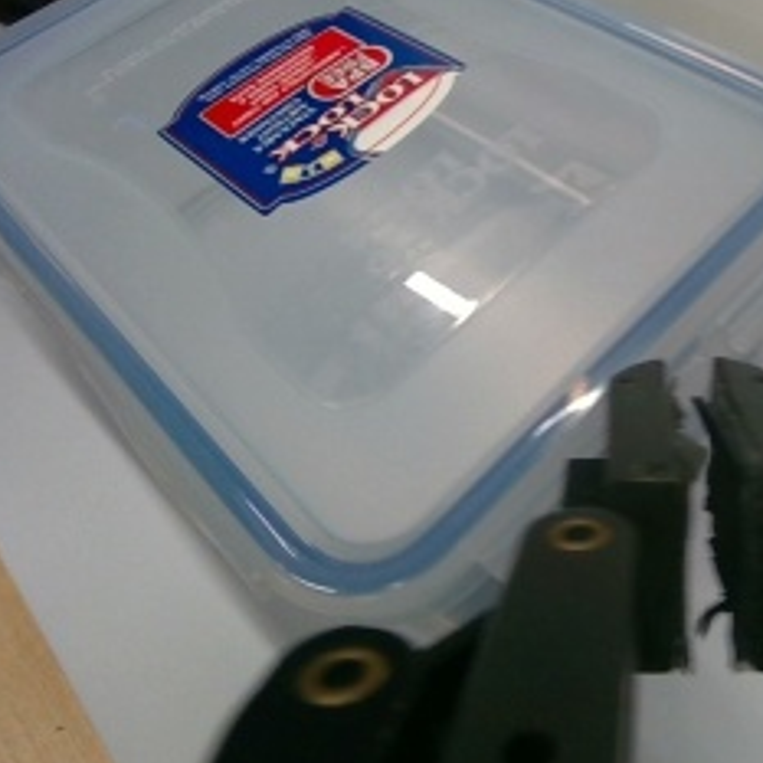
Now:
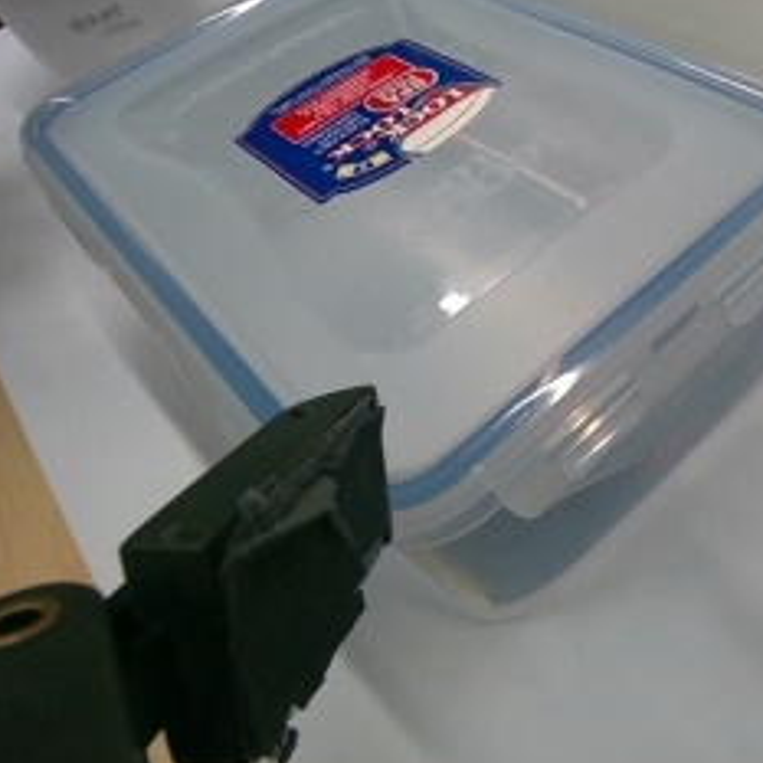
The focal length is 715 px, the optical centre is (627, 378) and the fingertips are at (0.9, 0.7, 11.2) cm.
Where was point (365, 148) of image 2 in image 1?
[312, 146]
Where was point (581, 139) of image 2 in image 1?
[560, 134]
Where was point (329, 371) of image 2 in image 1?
[286, 420]
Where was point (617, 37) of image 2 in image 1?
[594, 11]
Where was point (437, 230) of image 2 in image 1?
[401, 247]
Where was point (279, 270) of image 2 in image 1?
[221, 297]
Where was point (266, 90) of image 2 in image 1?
[192, 69]
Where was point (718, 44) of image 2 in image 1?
[684, 0]
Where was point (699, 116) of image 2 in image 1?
[691, 108]
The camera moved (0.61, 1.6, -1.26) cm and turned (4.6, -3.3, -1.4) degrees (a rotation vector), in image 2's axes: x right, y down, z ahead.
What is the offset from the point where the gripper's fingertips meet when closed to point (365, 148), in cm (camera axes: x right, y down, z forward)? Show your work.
Match in image 1: (312, 146)
Lens distortion: small
With the camera's turn undone = (312, 146) rotated by (-4.6, 3.3, 1.4) degrees = (371, 206)
Parallax in y = 206 − 148 = 58 px
Pixels from centre = 206 − 378 = -172 px
Depth = (focal length × move down − pixels from centre × move ahead) ÷ parallax = (715 × 1.6 − (-172) × (-1.26)) ÷ 58 = (1144 − 216.72) ÷ 58 = 927.28 ÷ 58 = 16.0 cm
Right of the camera = (x − centre x) × depth ÷ focal length = (365 − 627) × 16.0 ÷ 715 = -5.9 cm
Down from the camera = (y − centre y) × depth ÷ focal length = (148 − 378) × 16.0 ÷ 715 = -5.1 cm
Offset = (right, down, depth) − fingertips = (-5.9, -5.1, 16.0) − (0.9, 0.7, 11.2) = (-6.8, -5.8, 4.8) cm
Would closing now pinch that exact spot? no
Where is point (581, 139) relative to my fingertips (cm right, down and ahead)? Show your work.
Match in image 1: (560, 134)
Lens distortion: small
With the camera's turn undone = (560, 134) rotated by (-4.6, 3.3, 1.4) degrees = (608, 196)
Parallax in y = 196 − 139 = 57 px
Pixels from centre = 196 − 378 = -182 px
Depth = (focal length × move down − pixels from centre × move ahead) ÷ parallax = (715 × 1.6 − (-182) × (-1.26)) ÷ 57 = (1144 − 229.32) ÷ 57 = 914.68 ÷ 57 = 16.0 cm
Right of the camera = (x − centre x) × depth ÷ focal length = (581 − 627) × 16.0 ÷ 715 = -1.0 cm
Down from the camera = (y − centre y) × depth ÷ focal length = (139 − 378) × 16.0 ÷ 715 = -5.3 cm
Offset = (right, down, depth) − fingertips = (-1.0, -5.3, 16.0) − (0.9, 0.7, 11.2) = (-1.9, -6.0, 4.8) cm
Would closing now pinch that exact spot? no
